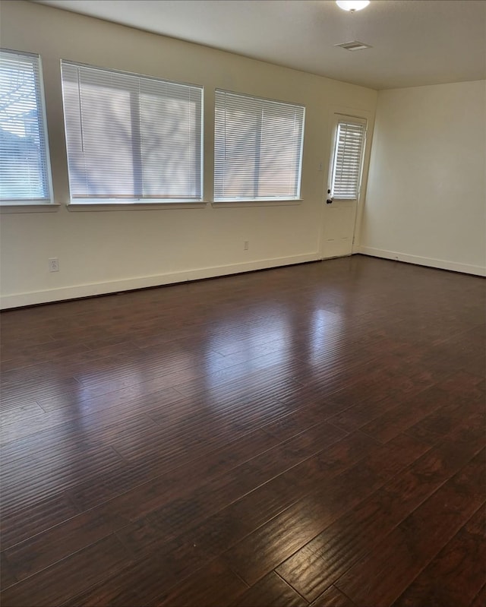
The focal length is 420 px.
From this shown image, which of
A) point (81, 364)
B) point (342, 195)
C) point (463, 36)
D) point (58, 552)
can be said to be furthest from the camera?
point (342, 195)

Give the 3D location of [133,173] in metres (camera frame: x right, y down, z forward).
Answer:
(-1.16, -1.37, 4.44)

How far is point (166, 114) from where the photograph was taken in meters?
4.50

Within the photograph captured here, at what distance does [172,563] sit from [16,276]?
128 inches

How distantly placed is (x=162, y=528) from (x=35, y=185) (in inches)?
133

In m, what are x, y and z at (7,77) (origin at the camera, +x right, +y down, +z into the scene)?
(-1.98, -1.90, 3.54)

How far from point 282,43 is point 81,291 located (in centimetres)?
328

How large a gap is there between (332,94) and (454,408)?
196 inches

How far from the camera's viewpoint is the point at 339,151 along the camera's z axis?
21.2 ft

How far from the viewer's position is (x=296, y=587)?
1.46m

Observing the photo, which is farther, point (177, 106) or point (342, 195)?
point (342, 195)

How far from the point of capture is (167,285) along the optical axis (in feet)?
16.3

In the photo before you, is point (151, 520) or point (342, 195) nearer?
point (151, 520)

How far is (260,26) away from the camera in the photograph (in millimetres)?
3818

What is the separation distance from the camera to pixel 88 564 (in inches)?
59.6

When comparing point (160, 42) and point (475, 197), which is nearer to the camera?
point (160, 42)

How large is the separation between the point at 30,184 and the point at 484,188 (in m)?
5.67

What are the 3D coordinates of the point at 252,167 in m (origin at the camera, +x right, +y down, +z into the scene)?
(0.12, -1.76, 5.43)

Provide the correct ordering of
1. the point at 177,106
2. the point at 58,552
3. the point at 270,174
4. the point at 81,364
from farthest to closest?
the point at 270,174 > the point at 177,106 > the point at 81,364 > the point at 58,552

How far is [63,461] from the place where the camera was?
203cm

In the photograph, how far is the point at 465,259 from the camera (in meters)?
6.16

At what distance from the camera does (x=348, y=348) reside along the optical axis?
3.44 m

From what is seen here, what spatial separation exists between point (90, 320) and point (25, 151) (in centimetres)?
162
